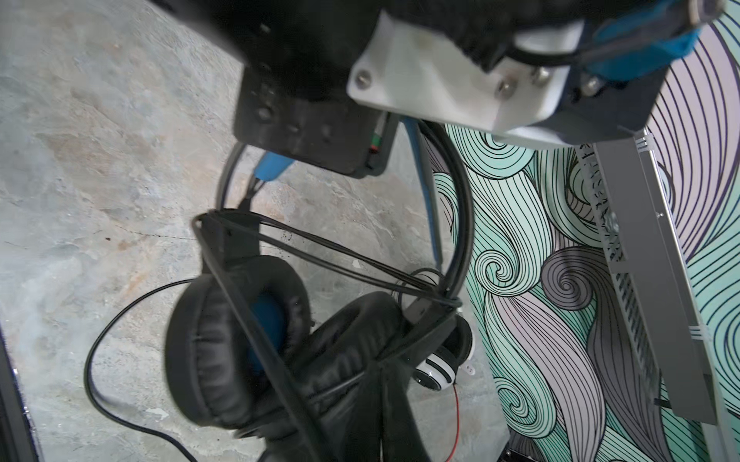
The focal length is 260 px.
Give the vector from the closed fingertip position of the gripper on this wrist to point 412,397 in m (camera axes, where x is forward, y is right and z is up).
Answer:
(0.427, 0.065, -0.268)

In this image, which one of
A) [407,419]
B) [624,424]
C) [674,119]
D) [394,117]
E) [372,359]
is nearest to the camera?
[407,419]

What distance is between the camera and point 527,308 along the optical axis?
61.5 centimetres

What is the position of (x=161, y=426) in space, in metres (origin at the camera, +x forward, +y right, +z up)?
(0.298, -0.252, -0.214)

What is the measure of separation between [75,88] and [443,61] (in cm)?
44.8

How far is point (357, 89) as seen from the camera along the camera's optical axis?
9.0cm

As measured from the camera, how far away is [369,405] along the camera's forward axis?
0.233ft

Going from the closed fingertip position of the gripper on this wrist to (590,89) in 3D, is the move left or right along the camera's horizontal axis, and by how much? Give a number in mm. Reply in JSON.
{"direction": "right", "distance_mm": 61}

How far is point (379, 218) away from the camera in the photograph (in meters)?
0.555

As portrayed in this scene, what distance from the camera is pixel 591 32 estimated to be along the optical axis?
0.065 m

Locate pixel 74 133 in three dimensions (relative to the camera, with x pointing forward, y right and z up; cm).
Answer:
(29.8, -35.1, 10.1)

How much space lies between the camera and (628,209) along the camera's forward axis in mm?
332

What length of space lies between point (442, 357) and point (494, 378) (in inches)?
13.74

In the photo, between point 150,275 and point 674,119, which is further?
point 674,119

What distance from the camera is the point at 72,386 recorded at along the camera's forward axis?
0.868ft

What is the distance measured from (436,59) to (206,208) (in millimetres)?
383

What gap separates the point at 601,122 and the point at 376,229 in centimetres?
47.3

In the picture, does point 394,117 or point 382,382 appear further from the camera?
point 394,117

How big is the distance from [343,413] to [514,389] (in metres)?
0.725

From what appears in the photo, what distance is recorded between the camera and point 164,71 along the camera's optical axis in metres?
0.362

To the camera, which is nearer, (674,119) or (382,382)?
(382,382)

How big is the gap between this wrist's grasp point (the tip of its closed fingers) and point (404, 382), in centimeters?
7.1

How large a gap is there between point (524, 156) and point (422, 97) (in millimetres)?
560

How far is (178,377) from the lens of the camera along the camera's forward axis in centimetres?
13.8

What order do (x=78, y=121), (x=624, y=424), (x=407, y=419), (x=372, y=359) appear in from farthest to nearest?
1. (x=624, y=424)
2. (x=78, y=121)
3. (x=372, y=359)
4. (x=407, y=419)

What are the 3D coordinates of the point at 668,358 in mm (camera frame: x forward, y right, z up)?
(333, 370, -158)

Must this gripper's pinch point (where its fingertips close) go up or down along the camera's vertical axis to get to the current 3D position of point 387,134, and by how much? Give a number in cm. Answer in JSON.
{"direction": "up", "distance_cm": 8.7}
